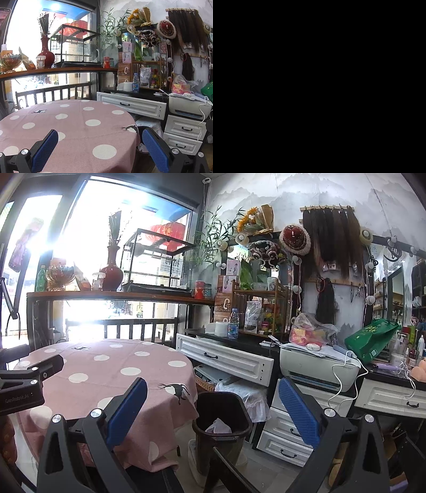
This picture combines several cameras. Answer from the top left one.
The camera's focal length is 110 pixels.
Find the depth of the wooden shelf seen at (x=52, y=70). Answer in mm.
824

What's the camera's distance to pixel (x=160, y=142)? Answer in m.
0.075

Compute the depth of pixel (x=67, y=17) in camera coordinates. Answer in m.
1.803

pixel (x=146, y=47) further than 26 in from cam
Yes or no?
yes

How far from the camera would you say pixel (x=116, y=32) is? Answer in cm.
140.6

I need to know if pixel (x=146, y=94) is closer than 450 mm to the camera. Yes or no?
no

